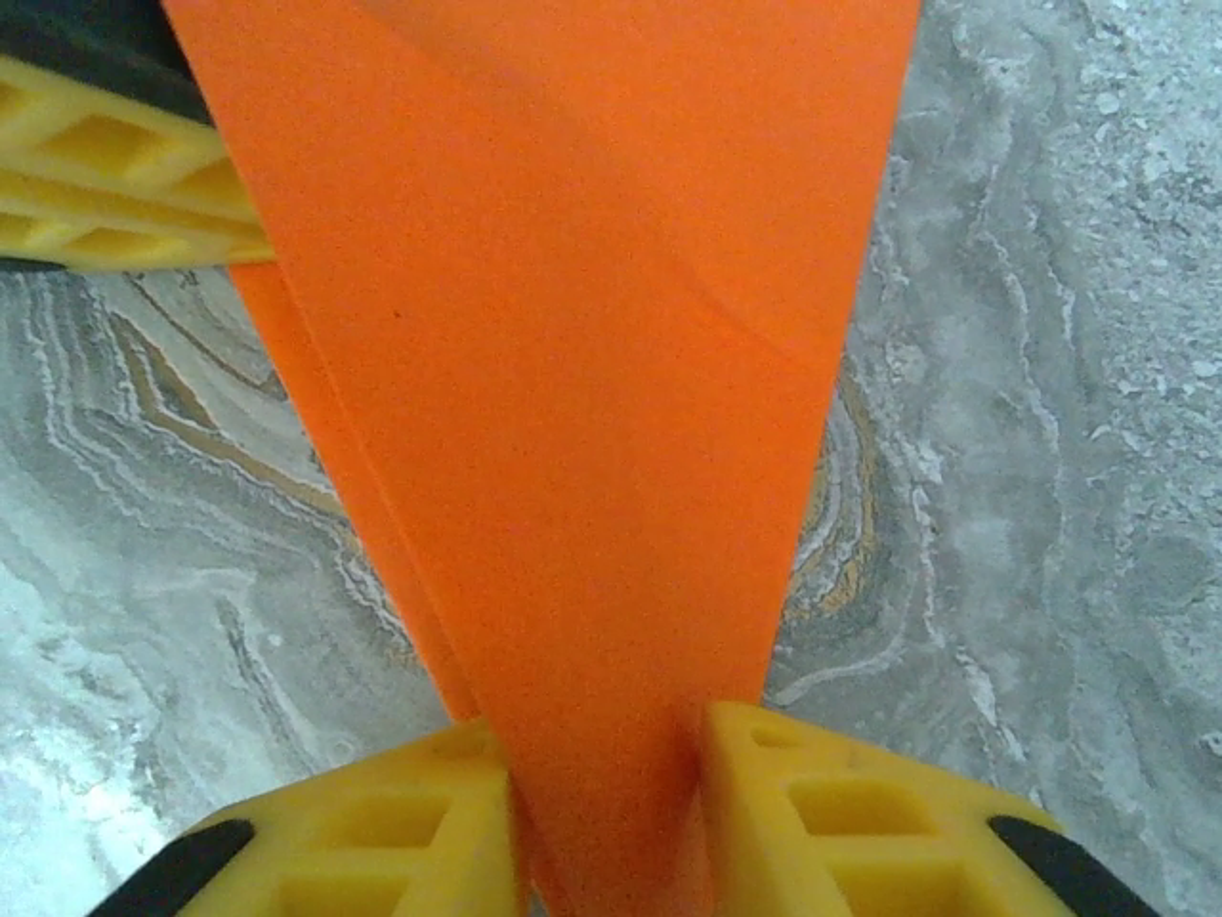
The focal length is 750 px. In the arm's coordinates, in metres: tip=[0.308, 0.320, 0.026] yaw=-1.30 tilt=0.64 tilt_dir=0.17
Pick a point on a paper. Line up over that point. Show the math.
Paper: at (573, 383)
Where the gripper would land: (621, 741)
Gap right in the image ≈ -0.006 m
Gap up in the image ≈ 0.044 m
Image right, in the arm's axes = (cos(yaw), sin(yaw)) = (cos(-1.30), sin(-1.30)) = (0.267, -0.964)
Image up, in the arm's axes = (-sin(yaw), cos(yaw)) = (0.964, 0.267)
Move = gap right * image right + gap up * image up = -0.006 * (0.267, -0.964) + 0.044 * (0.964, 0.267) = (0.041, 0.018) m
Goal = tip + move = (0.308, 0.320) + (0.041, 0.018) = (0.349, 0.338) m
Distance to move = sqrt(0.041^2 + 0.018^2) = 0.045 m
Lined up to begin with (within 0.02 m)? 0.045 >= 0.02, so no
